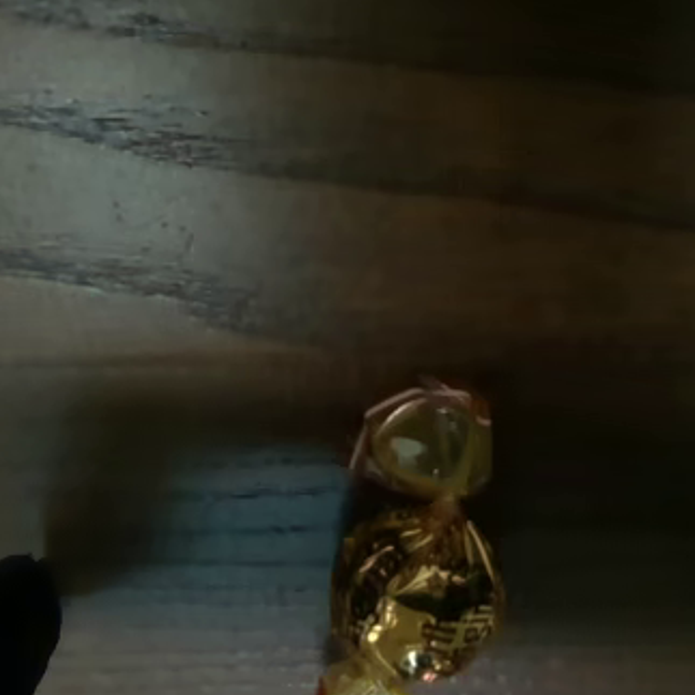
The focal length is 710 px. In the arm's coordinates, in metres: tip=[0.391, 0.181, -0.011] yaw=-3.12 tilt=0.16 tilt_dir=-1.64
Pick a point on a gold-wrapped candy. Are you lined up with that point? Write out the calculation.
Gold-wrapped candy: at (418, 556)
Where the gripper would land: (394, 562)
Error right in the image ≈ 0.003 m
Error up in the image ≈ 0.009 m
Image right, in the arm's axes = (cos(yaw), sin(yaw)) = (cos(-3.12), sin(-3.12)) = (-1.000, -0.022)
Image up, in the arm's axes = (-sin(yaw), cos(yaw)) = (0.022, -1.000)
Move = error right · image right + error up · image up = 0.003 · (-1.000, -0.022) + 0.009 · (0.022, -1.000) = (-0.003, -0.009) m
New position = tip + move = (0.391, 0.181) + (-0.003, -0.009) = (0.388, 0.172) m
Length of the move = √((-0.003)² + (-0.009)²) = 0.009 m
Lined up (within 0.02 m)? 0.009 < 0.02, so yes
